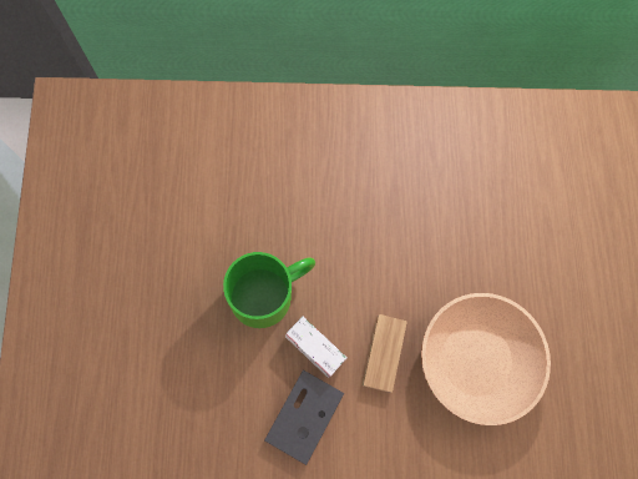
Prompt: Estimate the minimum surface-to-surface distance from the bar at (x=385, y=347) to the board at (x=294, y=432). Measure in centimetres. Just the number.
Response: 2.4

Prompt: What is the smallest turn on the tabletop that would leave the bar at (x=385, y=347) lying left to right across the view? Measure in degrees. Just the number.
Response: 76

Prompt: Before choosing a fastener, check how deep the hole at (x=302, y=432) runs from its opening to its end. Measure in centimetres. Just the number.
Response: 0.6

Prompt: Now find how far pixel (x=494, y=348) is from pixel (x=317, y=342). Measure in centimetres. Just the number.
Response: 21.7

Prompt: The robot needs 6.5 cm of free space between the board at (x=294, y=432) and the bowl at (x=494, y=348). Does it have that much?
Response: yes

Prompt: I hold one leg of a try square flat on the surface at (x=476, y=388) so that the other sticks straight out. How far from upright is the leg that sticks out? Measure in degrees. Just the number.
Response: 0

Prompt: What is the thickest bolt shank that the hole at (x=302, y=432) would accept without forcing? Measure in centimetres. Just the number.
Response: 1.3

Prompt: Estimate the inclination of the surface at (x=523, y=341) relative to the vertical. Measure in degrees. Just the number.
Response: 45

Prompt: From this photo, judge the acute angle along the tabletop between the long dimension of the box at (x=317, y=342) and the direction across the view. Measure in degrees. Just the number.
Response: 43

